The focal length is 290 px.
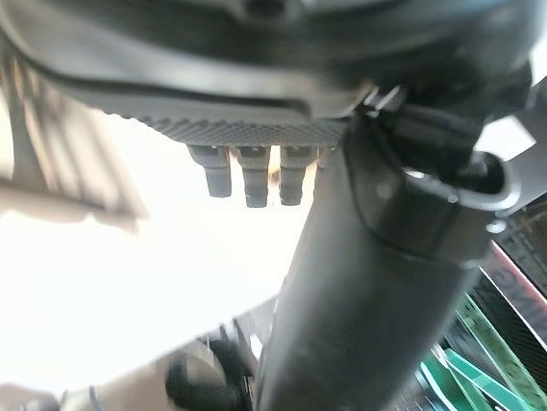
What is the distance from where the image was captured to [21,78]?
29.8cm

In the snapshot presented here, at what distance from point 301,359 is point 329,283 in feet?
0.092

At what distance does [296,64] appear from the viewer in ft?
0.162

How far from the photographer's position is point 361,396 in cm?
7.5

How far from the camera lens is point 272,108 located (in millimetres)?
60

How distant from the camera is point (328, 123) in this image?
64 millimetres

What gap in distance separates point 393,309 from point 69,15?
0.073m

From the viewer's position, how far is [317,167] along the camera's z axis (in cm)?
12.7

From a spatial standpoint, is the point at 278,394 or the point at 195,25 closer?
the point at 195,25

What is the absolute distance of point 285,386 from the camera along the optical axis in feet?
0.275

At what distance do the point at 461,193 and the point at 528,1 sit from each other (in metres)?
0.029

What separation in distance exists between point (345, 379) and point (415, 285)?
0.036m

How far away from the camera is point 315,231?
0.210 feet

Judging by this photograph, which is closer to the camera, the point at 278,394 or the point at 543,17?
the point at 543,17

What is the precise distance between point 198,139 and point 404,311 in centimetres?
6.4

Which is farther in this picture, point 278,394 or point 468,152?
point 278,394

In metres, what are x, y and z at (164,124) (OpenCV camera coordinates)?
(-0.025, -0.018, 0.069)

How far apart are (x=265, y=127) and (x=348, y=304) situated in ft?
0.144

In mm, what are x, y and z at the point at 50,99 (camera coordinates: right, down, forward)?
(-213, -100, 299)

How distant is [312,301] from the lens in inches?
2.65

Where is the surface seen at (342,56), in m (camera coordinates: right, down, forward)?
(0.011, -0.023, 0.047)
